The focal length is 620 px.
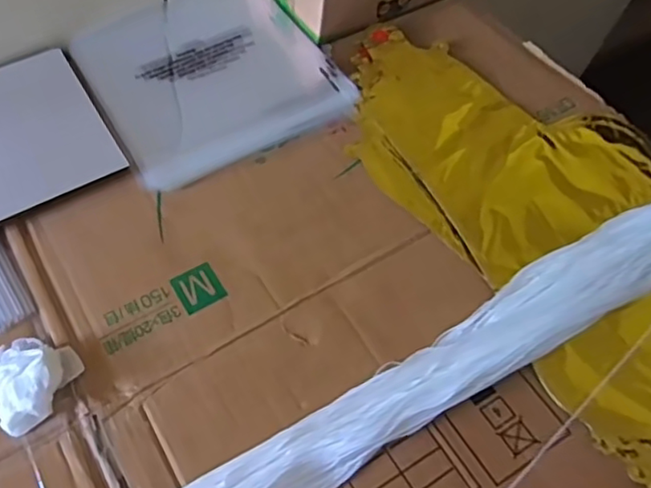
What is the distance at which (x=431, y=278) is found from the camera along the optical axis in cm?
49.5

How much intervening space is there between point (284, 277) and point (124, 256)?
126 millimetres

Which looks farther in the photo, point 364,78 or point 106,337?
point 364,78

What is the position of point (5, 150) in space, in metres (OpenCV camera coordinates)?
(-0.278, -0.081, 0.494)

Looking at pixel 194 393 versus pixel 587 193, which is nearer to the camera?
pixel 194 393

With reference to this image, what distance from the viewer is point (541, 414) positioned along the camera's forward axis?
460 mm

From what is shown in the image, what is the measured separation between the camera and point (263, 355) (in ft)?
1.454

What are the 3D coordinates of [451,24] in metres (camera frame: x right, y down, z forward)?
(0.124, -0.226, 0.652)

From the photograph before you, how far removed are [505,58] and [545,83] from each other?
44 millimetres

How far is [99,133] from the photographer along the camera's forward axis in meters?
0.509

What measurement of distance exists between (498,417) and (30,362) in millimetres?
318

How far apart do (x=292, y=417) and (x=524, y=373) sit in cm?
16.7

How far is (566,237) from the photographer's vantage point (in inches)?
20.93

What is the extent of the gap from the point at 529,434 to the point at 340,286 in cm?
15.7

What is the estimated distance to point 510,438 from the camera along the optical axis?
0.450 m

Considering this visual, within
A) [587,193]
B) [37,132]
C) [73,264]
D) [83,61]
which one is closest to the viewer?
[73,264]

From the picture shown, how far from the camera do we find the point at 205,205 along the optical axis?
497 mm

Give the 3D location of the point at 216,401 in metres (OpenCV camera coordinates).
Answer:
(-0.076, 0.106, 0.422)

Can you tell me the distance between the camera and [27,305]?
437mm

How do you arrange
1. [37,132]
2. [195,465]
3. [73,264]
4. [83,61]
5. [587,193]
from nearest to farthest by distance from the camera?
[195,465] < [73,264] < [37,132] < [587,193] < [83,61]

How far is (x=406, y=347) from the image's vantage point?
1.515 feet

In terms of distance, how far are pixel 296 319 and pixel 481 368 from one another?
12.7 centimetres
